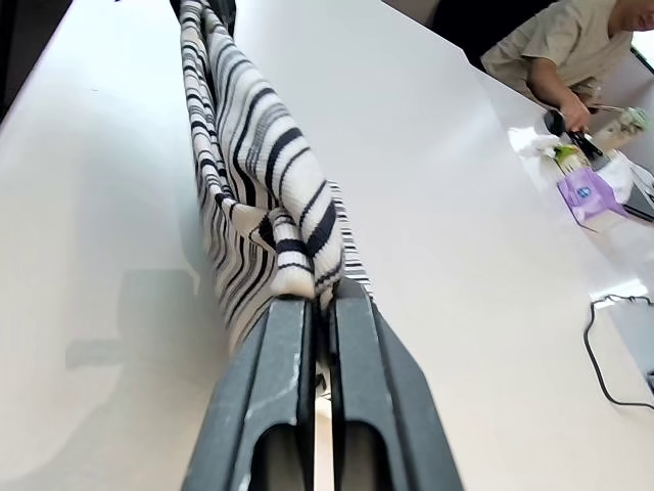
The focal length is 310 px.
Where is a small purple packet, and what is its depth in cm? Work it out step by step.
Position in the image: (589, 196)
Edges: (574, 171), (608, 228)
Span in pixels = sqrt((608 - 574)^2 + (228 - 171)^2) = 66 px
Physical span: about 14.9 cm
Depth = focal length * physical span / span in pixels = 310 * 14.9 / 66 = 70.0 cm
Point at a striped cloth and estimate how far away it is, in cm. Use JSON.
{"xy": [278, 235], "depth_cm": 8.6}
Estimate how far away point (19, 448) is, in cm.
16.5
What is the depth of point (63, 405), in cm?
18.1
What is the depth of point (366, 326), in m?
0.068
